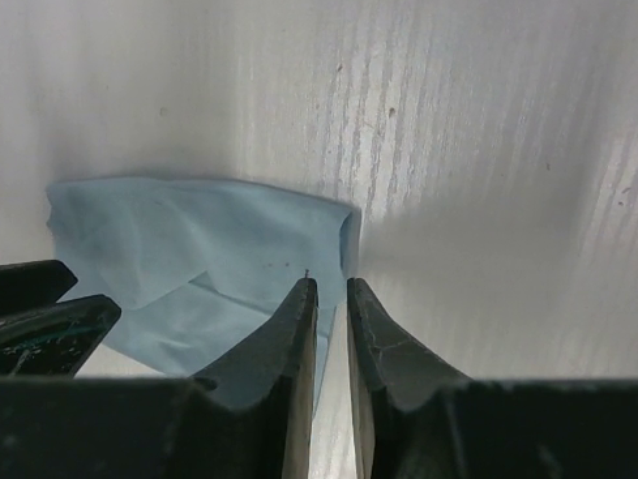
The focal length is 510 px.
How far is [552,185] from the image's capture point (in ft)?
0.441

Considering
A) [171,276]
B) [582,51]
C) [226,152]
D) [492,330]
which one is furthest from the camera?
[171,276]

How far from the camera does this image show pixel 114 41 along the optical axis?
183mm

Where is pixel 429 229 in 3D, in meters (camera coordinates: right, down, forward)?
(0.034, -0.003, 0.153)

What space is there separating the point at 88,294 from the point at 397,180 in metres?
0.152

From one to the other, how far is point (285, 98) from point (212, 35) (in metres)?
0.033

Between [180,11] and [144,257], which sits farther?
[144,257]

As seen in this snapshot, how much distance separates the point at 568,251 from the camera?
0.138 meters

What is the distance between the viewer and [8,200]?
234mm

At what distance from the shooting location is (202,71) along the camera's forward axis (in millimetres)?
171

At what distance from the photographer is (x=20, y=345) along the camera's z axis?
0.168 metres

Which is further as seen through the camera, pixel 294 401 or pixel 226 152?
pixel 226 152

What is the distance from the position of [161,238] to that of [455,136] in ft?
0.391

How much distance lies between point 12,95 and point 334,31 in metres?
0.147

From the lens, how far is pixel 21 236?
9.37 inches

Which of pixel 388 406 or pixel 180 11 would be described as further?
pixel 180 11

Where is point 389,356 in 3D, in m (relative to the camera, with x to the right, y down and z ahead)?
(0.012, 0.020, 0.088)

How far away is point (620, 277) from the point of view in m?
0.134

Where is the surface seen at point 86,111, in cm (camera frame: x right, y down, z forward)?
(-9.0, -4.9, 19.8)

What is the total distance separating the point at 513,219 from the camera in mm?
141

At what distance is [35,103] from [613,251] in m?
0.217

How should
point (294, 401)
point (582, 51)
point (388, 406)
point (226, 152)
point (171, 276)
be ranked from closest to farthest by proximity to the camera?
1. point (388, 406)
2. point (294, 401)
3. point (582, 51)
4. point (226, 152)
5. point (171, 276)

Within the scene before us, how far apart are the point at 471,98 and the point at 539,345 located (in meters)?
0.075
